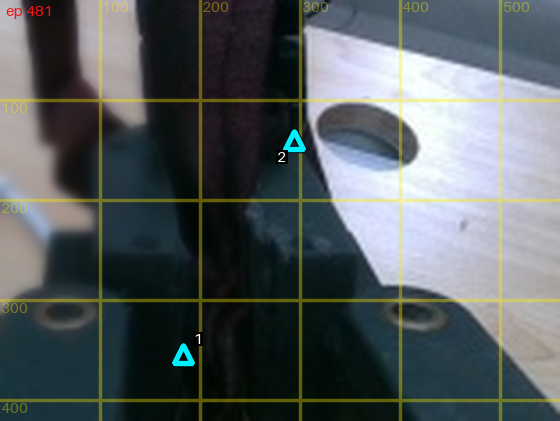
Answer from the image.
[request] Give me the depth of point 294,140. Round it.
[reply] ~11cm
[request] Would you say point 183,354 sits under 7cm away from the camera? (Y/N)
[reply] N
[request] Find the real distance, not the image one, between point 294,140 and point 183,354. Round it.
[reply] ~3cm
